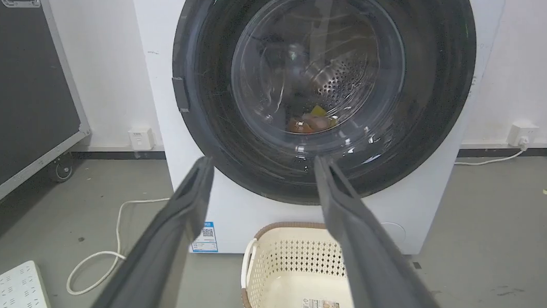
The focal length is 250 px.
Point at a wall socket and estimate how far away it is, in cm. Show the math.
Position in the image: (523, 129)
Opposite edges: (509, 130), (535, 138)
Size in pixels = √((535 − 509)² + (138 − 130)²) = 27 px
Physical size ≈ 10.9 cm
Distance from the camera = focal length × physical size / size in pixels = 250 × 10.9 / 27 = 100.9 cm
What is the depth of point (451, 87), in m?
0.407
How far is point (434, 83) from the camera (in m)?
0.416
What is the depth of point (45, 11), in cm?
89.2
